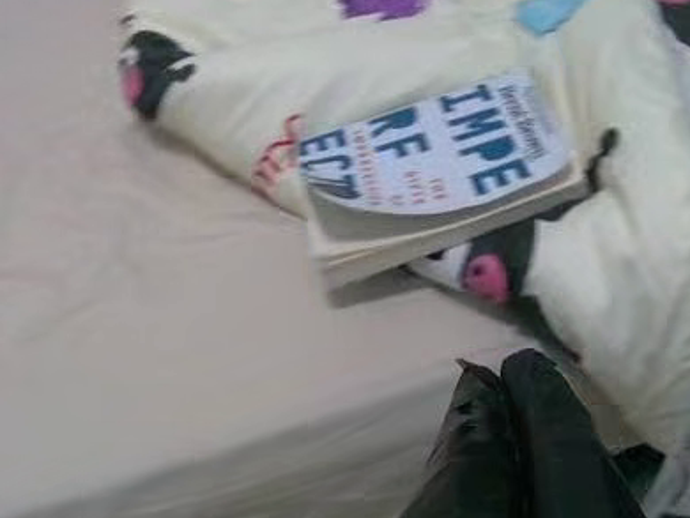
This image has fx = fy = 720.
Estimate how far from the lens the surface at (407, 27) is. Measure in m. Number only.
0.641
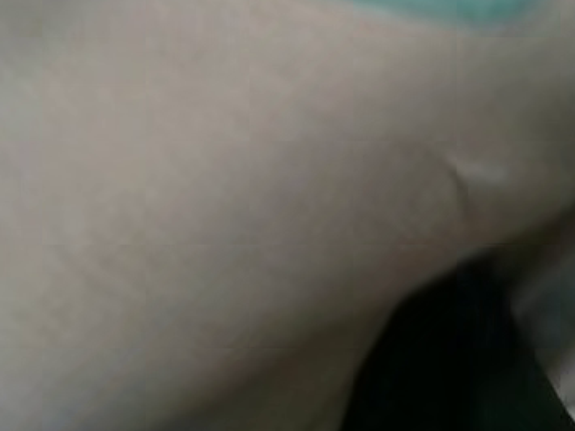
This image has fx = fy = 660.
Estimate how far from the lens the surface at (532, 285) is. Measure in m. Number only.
0.081
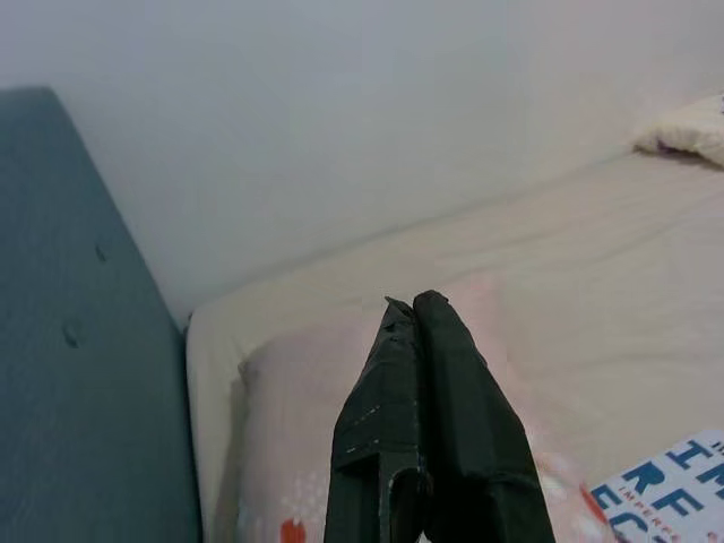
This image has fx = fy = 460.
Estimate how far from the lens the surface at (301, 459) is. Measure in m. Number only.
0.427
